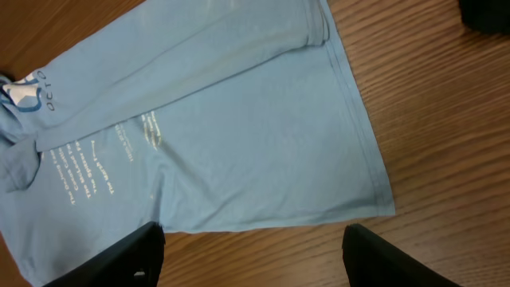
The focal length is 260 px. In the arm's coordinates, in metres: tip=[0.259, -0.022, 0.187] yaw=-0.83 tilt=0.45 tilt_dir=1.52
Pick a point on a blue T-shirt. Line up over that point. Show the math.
Blue T-shirt: pixel (188, 126)
Spot straight below the gripper: (312, 156)
Gap right in the picture ≈ -0.158 m
Gap up in the picture ≈ 0.029 m
Picture right, in the arm's axes = (cos(yaw), sin(yaw)) = (cos(-0.83), sin(-0.83)) = (0.675, -0.738)
Picture up, in the arm's axes = (-sin(yaw), cos(yaw)) = (0.738, 0.675)
Move = gap right · picture right + gap up · picture up = -0.158 · (0.675, -0.738) + 0.029 · (0.738, 0.675) = (-0.085, 0.136) m
New position = tip + move = (0.259, -0.022) + (-0.085, 0.136) = (0.174, 0.114) m
Distance to move = √((-0.085)² + 0.136²) = 0.160 m
Lined up before the move (within 0.02 m)? 0.160 ≥ 0.02, so no
